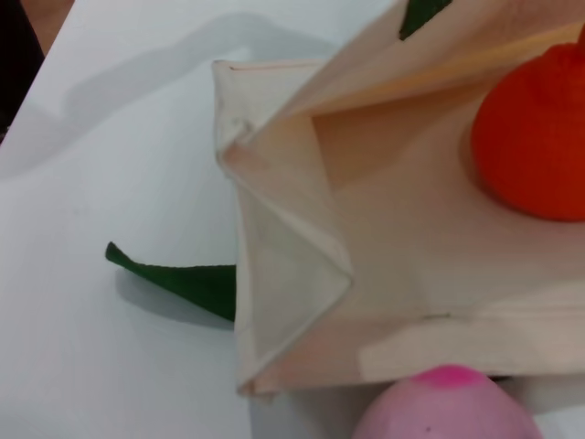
1. So how far is the orange seen at (535, 137) from the point at (374, 139)? No need to be exact. Tell me briefly.
Around 9 cm, point to point.
2. the depth at the point at (377, 133)? No need to be exact. Answer in a sentence.
The point at (377, 133) sits about 34 cm away.
3. Could you estimate how far the point at (533, 71) is from the camera? No need to be exact. Answer in a sentence.
I'd say 27 cm.
